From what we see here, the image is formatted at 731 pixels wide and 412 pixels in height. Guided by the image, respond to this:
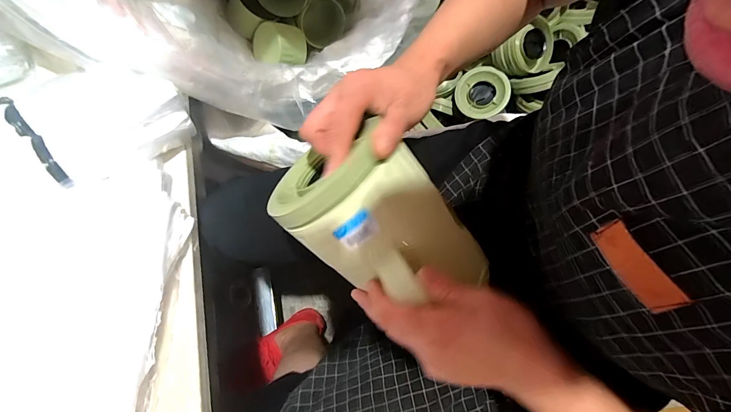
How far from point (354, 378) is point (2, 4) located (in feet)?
1.999

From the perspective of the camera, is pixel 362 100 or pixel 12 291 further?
pixel 12 291

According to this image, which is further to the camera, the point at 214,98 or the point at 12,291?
the point at 214,98

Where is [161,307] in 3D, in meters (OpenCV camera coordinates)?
(-0.238, 0.117, 0.414)

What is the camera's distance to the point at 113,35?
1.535ft

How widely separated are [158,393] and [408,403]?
0.933 ft

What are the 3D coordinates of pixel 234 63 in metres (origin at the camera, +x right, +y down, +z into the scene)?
(-0.201, -0.218, 0.548)

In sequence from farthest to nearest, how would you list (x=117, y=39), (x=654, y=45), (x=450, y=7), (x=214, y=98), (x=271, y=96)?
(x=271, y=96) > (x=214, y=98) > (x=117, y=39) > (x=450, y=7) > (x=654, y=45)

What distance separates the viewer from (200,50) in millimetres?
506

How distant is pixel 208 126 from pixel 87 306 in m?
0.336

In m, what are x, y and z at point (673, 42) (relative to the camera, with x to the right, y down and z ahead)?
(0.174, -0.092, 0.201)

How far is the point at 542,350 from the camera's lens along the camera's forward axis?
26.8 centimetres

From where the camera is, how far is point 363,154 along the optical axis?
27.7cm

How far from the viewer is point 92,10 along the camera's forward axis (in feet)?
1.478

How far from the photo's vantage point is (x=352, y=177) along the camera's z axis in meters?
0.276

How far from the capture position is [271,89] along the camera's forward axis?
64.7 cm

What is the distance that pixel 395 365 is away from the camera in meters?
0.436

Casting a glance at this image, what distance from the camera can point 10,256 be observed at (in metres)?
0.406

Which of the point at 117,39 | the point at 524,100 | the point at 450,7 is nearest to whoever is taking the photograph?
the point at 450,7

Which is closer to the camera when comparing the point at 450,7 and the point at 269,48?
the point at 450,7

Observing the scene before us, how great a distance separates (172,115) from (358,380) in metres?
0.411

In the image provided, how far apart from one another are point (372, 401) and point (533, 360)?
212 mm

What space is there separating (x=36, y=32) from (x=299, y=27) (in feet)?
1.401
